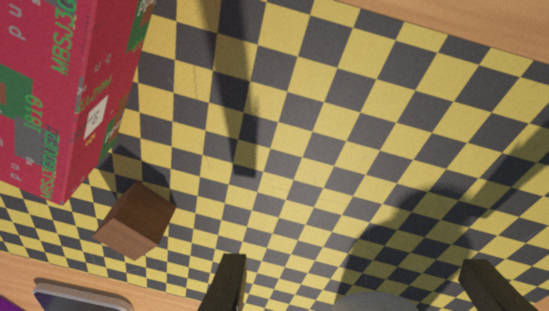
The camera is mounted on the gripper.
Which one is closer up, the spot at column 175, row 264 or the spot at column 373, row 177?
The spot at column 373, row 177.
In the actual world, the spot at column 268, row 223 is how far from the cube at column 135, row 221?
Roughly 6.5 cm.
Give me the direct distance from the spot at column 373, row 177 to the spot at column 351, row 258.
Roughly 6.2 cm.
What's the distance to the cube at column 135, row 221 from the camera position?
Roughly 15.7 cm.
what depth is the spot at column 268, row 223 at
Roughly 17.6 cm.
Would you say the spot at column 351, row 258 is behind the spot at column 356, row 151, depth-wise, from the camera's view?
Yes.
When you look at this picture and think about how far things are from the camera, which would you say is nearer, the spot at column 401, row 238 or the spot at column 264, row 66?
The spot at column 264, row 66.
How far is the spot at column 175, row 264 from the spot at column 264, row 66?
Roughly 15.3 cm.
